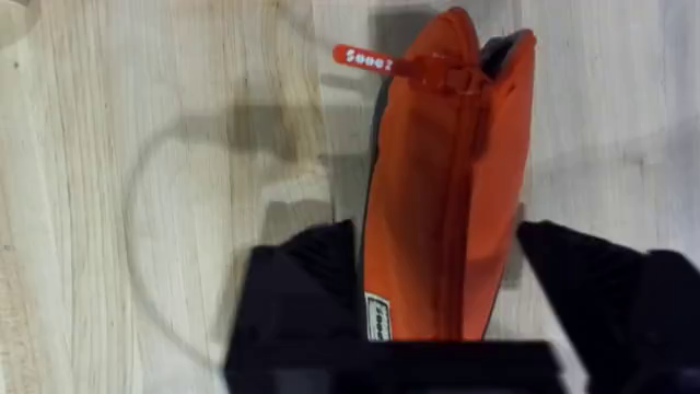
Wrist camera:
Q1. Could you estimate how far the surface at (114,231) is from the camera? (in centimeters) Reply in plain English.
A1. In camera coordinates, the surface at (114,231) has a depth of 26.3 cm.

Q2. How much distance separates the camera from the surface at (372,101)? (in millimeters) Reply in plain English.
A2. The surface at (372,101) lies at roughly 262 mm from the camera.

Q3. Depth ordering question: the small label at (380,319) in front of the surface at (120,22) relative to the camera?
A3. Yes.

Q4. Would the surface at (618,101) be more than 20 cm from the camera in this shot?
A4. Yes.

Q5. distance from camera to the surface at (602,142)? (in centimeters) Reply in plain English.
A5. In camera coordinates, the surface at (602,142) has a depth of 26.8 cm.

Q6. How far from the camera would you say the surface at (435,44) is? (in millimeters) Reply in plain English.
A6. Along the camera's viewing axis, the surface at (435,44) is 193 mm out.

